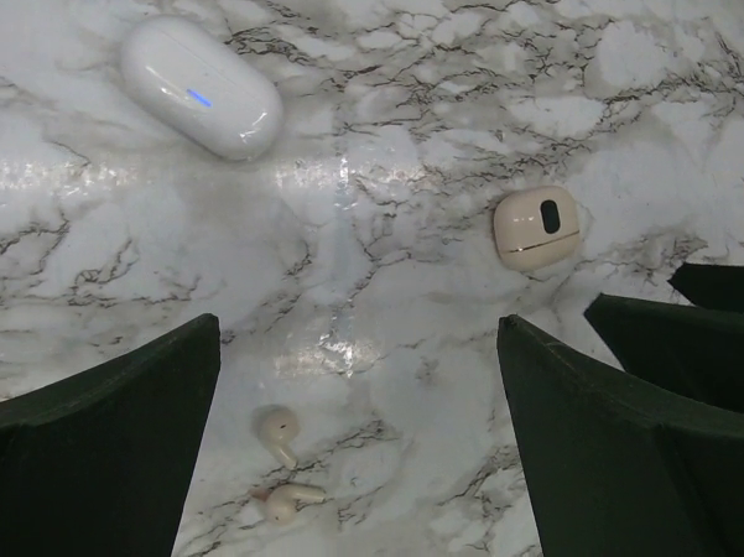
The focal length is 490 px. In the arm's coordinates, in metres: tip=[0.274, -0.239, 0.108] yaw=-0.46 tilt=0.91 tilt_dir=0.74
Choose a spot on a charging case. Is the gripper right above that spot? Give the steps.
Charging case: at (182, 74)
Going straight down, the gripper lands at: (282, 295)
Error right in the picture ~ -0.046 m
Error up in the picture ~ 0.091 m
Picture right, in the arm's axes = (cos(yaw), sin(yaw)) = (cos(-0.46), sin(-0.46)) = (0.896, -0.444)
Picture up, in the arm's axes = (-sin(yaw), cos(yaw)) = (0.444, 0.896)
Move = error right * picture right + error up * picture up = -0.046 * (0.896, -0.444) + 0.091 * (0.444, 0.896) = (-0.001, 0.102) m
Goal = tip + move = (0.274, -0.239) + (-0.001, 0.102) = (0.273, -0.137) m
Length of the move = sqrt((-0.001)**2 + 0.102**2) = 0.102 m
Lined up (within 0.02 m)? 0.102 >= 0.02, so no
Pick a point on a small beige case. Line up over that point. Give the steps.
Small beige case: at (537, 225)
Going straight down, the gripper lands at: (282, 295)
Error right in the picture ~ 0.135 m
Error up in the picture ~ 0.034 m
Picture right, in the arm's axes = (cos(yaw), sin(yaw)) = (cos(-0.46), sin(-0.46)) = (0.896, -0.444)
Picture up, in the arm's axes = (-sin(yaw), cos(yaw)) = (0.444, 0.896)
Move = error right * picture right + error up * picture up = 0.135 * (0.896, -0.444) + 0.034 * (0.444, 0.896) = (0.136, -0.029) m
Goal = tip + move = (0.274, -0.239) + (0.136, -0.029) = (0.410, -0.268) m
Length of the move = sqrt(0.136**2 + (-0.029)**2) = 0.139 m
Lined up before the move (within 0.02 m)? 0.139 >= 0.02, so no
